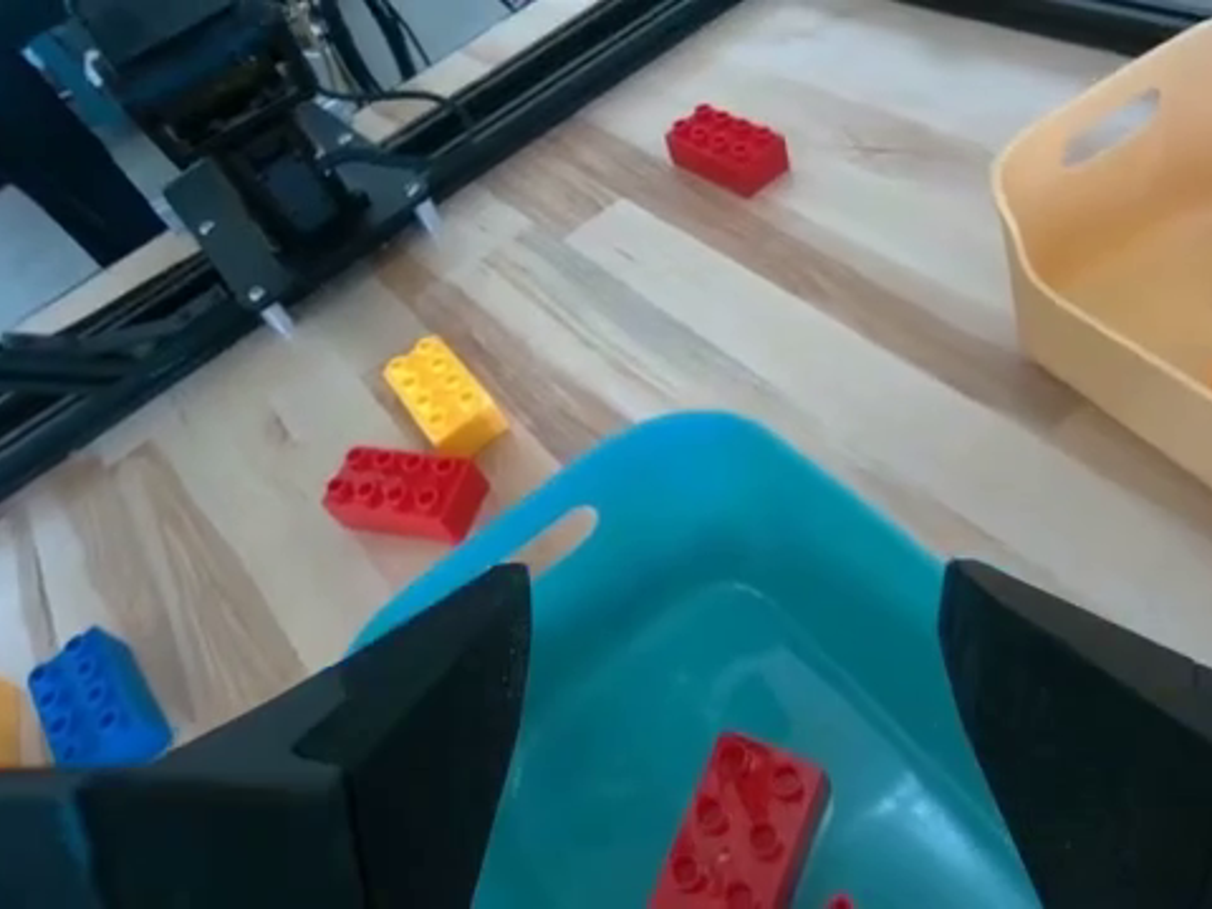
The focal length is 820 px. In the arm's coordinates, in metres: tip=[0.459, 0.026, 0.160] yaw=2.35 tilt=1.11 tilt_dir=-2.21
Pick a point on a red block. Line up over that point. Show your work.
Red block: pixel (743, 814)
Going straight down, the gripper lands at: (874, 887)
Offset right in the picture ≈ -0.031 m
Offset up in the picture ≈ 0.017 m
Picture right, in the arm's axes = (cos(yaw), sin(yaw)) = (cos(2.35), sin(2.35)) = (-0.703, 0.711)
Picture up, in the arm's axes = (-sin(yaw), cos(yaw)) = (-0.711, -0.703)
Move = offset right × picture right + offset up × picture up = -0.031 × (-0.703, 0.711) + 0.017 × (-0.711, -0.703) = (0.010, -0.034) m
Target = tip + move = (0.459, 0.026) + (0.010, -0.034) = (0.469, -0.008) m
Distance to move = √(0.010² + (-0.034)²) = 0.035 m
Lined up already (within 0.02 m)? 0.035 ≥ 0.02, so no
